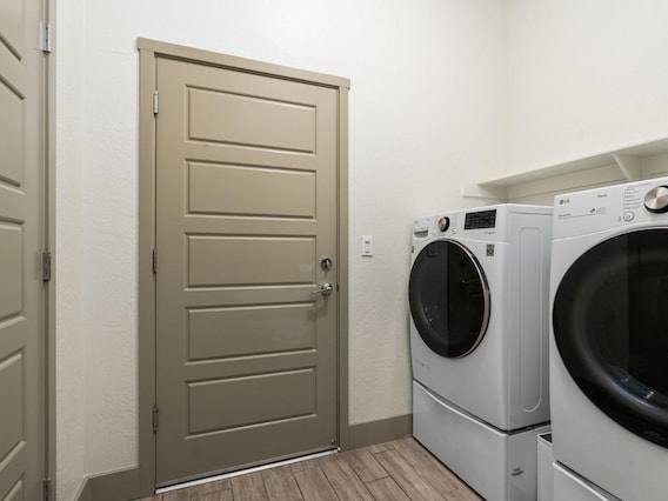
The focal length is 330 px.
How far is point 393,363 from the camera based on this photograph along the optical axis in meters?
1.96

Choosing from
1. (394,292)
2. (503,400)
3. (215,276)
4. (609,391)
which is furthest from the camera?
(394,292)

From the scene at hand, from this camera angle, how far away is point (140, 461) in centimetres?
150

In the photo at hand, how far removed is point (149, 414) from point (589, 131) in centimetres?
263

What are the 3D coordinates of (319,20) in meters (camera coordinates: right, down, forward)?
(-0.08, -1.26, 1.81)

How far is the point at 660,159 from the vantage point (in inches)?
58.4

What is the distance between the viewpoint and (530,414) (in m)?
1.40

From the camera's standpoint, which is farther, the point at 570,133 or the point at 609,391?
the point at 570,133

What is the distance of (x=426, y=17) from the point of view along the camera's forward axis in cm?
205

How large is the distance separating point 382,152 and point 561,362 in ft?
4.47

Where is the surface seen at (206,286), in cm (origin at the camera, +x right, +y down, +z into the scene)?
(-63, 18, 163)

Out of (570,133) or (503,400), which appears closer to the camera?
(503,400)

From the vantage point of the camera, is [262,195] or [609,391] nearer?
[609,391]

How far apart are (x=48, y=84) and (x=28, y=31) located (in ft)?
0.50

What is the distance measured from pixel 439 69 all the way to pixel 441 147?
492mm

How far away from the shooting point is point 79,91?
139 cm

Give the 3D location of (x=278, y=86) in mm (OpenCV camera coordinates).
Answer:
(-293, -864, 1741)

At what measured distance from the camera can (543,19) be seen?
199 cm

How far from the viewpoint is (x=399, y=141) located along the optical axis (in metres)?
1.98

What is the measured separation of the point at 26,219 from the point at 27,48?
0.54 m

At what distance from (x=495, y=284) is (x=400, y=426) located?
44.0 inches

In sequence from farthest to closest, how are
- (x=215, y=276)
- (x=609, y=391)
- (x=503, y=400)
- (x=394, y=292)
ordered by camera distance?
1. (x=394, y=292)
2. (x=215, y=276)
3. (x=503, y=400)
4. (x=609, y=391)

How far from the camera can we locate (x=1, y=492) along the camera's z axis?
91cm
